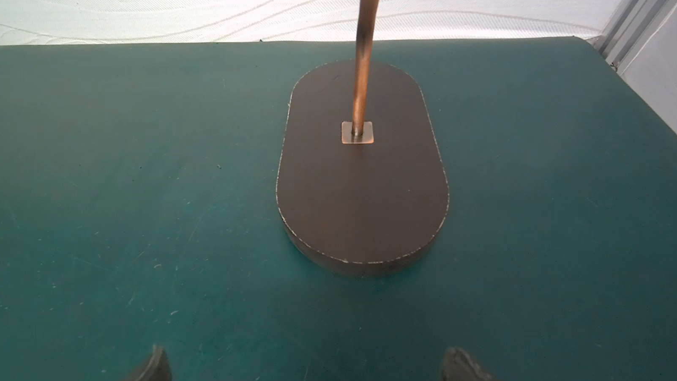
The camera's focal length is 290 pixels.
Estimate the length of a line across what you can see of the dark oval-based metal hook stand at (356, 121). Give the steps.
True size ≈ 13.5 cm
Edges: (283, 142), (424, 103)
Size in pixels = √((424 - 283)² + (142 - 103)²) = 146 px
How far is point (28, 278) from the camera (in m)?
0.206
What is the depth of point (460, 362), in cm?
8.4
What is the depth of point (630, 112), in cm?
27.3
